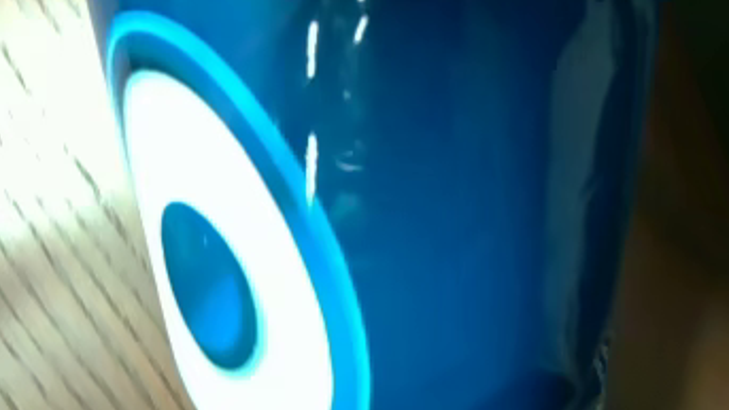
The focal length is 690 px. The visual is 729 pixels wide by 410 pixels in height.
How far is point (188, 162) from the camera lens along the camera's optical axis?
2.44 inches

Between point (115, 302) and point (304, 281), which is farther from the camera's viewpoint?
point (115, 302)

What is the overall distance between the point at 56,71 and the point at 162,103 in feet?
0.328

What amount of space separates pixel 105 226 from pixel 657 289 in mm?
126

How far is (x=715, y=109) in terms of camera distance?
146 mm

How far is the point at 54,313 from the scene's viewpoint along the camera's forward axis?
16.0 centimetres

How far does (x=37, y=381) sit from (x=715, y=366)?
15.8 cm

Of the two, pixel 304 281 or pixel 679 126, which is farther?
pixel 679 126

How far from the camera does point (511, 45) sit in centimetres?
5.2

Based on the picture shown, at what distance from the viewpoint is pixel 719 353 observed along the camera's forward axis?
159 millimetres

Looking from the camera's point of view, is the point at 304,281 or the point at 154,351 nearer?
the point at 304,281

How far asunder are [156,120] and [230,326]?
0.065 feet

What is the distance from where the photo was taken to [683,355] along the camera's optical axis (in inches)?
6.29

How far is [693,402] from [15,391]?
0.520ft

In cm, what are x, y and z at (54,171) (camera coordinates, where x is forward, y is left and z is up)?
(15.3, 6.7, 0.8)

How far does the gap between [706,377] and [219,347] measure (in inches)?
5.45

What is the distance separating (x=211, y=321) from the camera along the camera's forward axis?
2.55 inches

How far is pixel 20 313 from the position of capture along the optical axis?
160 millimetres

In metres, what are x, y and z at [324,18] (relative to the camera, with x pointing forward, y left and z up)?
(0.052, 0.003, 0.014)

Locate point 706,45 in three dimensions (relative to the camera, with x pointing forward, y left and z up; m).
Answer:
(0.143, -0.074, 0.035)

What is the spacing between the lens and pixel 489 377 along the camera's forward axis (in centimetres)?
5.5
